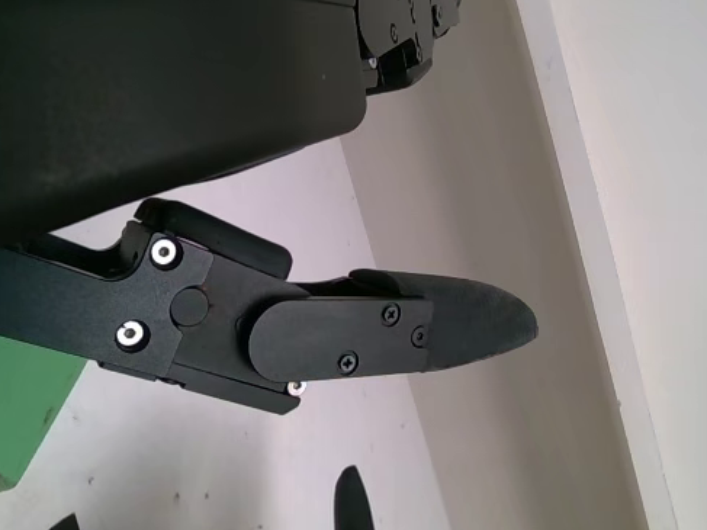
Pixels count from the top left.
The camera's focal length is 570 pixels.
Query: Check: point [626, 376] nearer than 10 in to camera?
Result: No
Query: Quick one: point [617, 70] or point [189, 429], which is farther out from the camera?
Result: That's point [617, 70].
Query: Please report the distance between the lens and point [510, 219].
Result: Close to 24.5 in.
